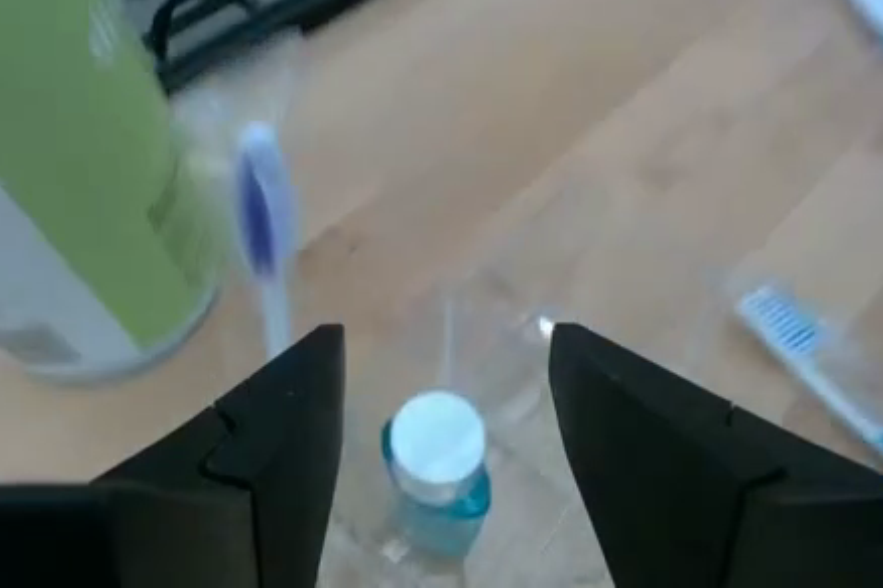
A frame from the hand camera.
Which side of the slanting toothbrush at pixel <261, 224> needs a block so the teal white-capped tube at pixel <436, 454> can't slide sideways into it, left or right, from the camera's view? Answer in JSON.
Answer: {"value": "right"}
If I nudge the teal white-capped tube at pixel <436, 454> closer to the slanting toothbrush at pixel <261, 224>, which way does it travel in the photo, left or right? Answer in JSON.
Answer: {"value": "left"}
